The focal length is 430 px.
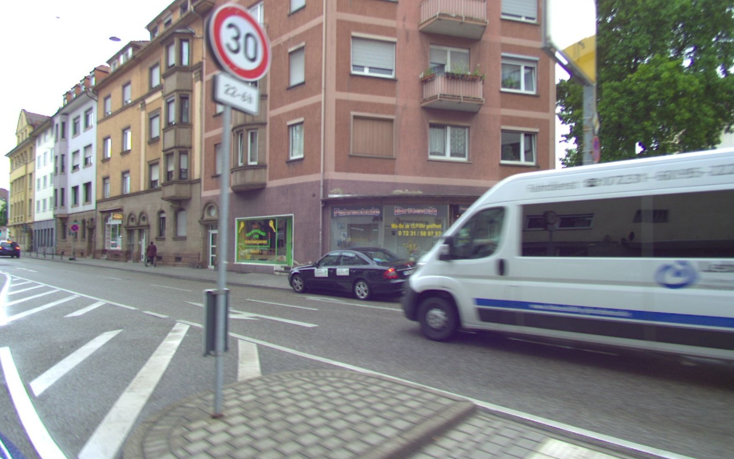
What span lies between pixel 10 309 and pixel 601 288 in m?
11.8

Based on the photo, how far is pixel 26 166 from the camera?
178 feet

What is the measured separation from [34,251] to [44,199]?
7842 millimetres

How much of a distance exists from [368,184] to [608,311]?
13405 mm

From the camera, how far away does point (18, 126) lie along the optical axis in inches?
2286

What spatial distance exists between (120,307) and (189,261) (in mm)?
15472

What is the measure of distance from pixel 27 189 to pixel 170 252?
42278mm

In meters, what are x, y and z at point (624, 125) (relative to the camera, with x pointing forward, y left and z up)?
(23.80, -13.67, 5.39)

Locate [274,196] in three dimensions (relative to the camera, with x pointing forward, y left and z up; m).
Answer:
(19.58, 4.23, 1.49)

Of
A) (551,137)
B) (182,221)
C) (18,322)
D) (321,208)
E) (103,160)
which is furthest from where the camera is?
(103,160)

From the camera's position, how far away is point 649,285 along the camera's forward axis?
482 centimetres

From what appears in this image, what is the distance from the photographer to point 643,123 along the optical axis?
62.7 ft

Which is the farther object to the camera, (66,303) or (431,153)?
(431,153)

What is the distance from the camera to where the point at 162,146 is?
27667mm

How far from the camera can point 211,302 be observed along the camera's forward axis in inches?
442

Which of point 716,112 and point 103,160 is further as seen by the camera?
point 103,160

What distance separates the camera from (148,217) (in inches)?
1139

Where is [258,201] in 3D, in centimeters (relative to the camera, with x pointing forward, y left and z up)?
(2046, 523, 132)

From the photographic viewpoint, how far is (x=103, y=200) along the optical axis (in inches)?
1383

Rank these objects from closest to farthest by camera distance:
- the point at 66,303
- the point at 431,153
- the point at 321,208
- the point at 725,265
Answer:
the point at 725,265
the point at 66,303
the point at 321,208
the point at 431,153

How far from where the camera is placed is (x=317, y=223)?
1776cm

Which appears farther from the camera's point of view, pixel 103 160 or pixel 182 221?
pixel 103 160

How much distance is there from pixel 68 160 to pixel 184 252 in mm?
26009
